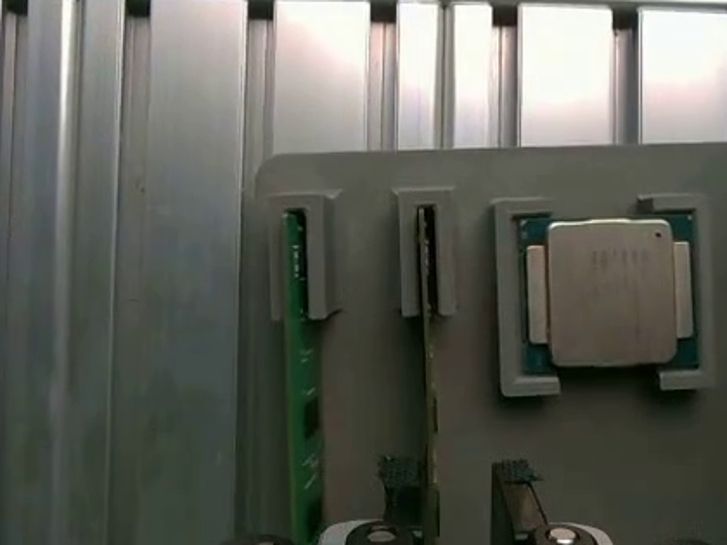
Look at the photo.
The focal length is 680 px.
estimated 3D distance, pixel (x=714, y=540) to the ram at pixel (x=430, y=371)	0.109 m
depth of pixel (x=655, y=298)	0.193 m
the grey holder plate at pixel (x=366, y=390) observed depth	0.213 m
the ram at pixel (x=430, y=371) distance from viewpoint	0.190 m
